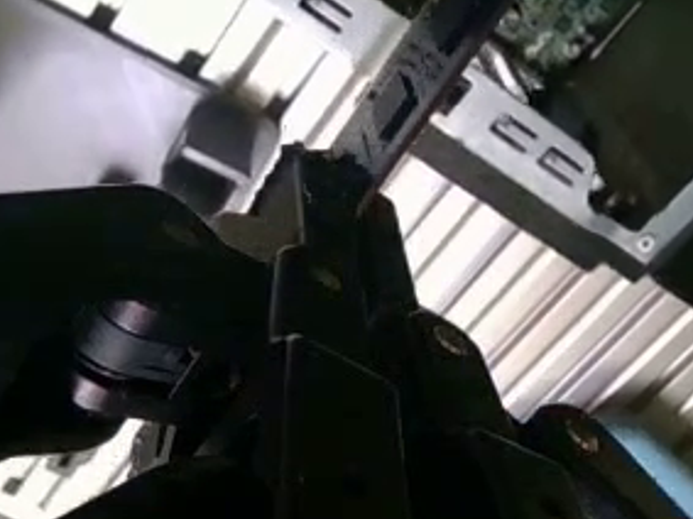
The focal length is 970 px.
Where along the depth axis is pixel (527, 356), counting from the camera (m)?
0.471 m from the camera.
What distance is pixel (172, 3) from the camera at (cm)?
It's roughly 37.8 cm from the lens.
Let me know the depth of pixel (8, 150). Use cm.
The depth is 40.0 cm.
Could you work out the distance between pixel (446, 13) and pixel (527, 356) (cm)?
Roughly 34.2 cm in a straight line.
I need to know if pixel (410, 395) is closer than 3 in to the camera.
No.
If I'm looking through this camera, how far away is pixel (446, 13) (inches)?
Roughly 5.8 in.
